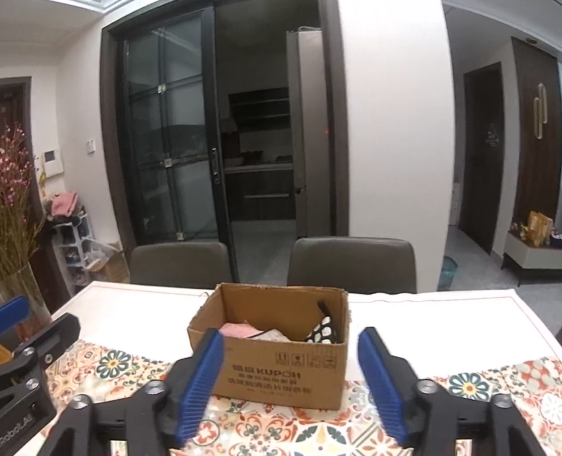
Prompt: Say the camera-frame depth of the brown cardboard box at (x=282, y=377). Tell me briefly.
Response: Around 35 cm.

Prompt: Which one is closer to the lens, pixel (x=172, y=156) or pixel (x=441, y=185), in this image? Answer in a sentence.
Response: Pixel (x=441, y=185) is closer.

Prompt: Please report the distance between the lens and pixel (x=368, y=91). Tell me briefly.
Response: Close to 123 cm.

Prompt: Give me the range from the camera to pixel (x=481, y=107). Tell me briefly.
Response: Roughly 234 cm from the viewpoint.

